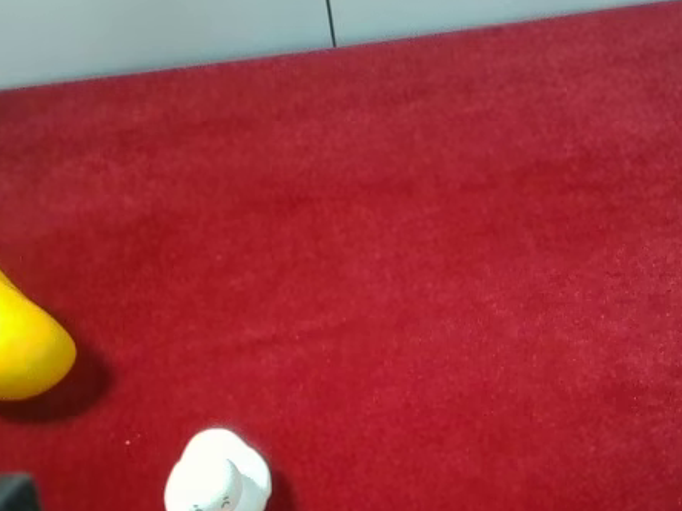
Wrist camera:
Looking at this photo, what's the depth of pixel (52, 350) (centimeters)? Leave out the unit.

45.9

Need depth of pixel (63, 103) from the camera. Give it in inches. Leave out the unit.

25.4

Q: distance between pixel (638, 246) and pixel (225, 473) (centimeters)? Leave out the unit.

25.4

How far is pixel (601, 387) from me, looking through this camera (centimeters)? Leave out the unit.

44.0

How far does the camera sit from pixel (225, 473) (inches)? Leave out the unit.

15.2

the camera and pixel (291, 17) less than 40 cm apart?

No

